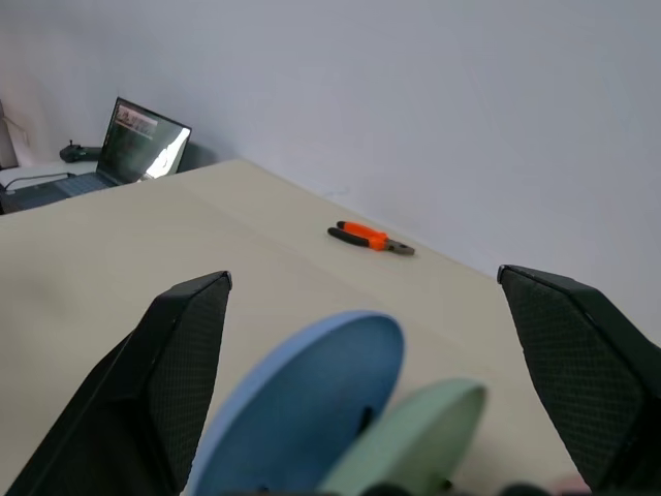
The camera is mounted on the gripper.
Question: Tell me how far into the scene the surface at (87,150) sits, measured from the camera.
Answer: The camera is 46.0 inches from the surface at (87,150).

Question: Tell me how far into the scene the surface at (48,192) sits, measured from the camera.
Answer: The camera is 38.8 inches from the surface at (48,192).

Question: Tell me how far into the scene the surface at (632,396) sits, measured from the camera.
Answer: The camera is 2.4 inches from the surface at (632,396).

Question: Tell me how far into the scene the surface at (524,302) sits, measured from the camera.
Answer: The camera is 3.6 inches from the surface at (524,302).

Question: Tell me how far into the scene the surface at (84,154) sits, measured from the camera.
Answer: The camera is 45.5 inches from the surface at (84,154).

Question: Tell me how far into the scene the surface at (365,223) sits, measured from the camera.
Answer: The camera is 29.4 inches from the surface at (365,223).

